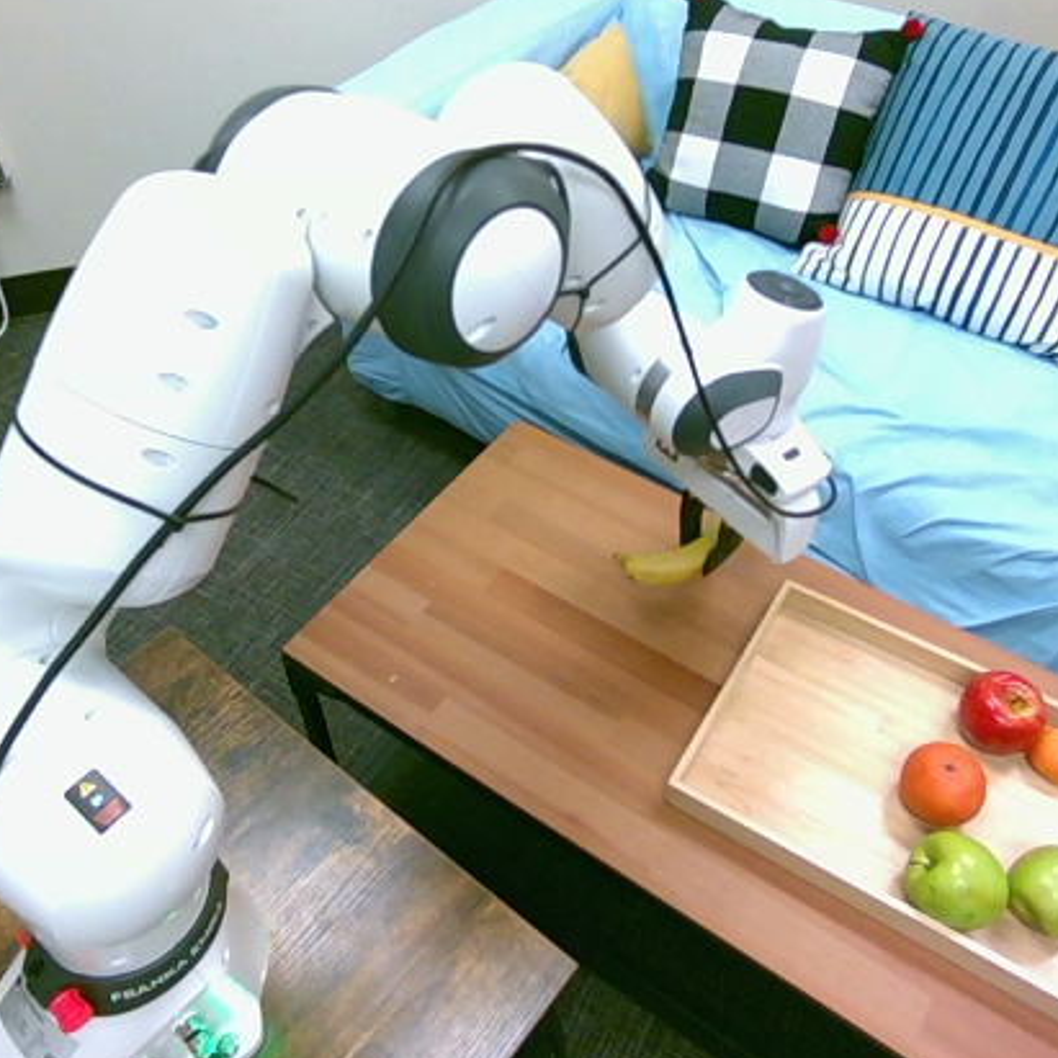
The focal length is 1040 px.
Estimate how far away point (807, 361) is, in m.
0.871
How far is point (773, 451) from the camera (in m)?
0.926
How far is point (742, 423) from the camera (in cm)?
84.1
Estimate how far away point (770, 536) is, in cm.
96.7
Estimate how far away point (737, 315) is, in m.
0.841
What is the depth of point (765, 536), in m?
0.973
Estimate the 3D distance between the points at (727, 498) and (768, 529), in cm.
5.3
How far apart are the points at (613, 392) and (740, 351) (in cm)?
11.3
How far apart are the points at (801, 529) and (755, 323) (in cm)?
21.5
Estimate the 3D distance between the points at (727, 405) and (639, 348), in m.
0.089
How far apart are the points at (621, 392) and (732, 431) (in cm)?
9.8
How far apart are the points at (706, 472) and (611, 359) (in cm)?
19.9
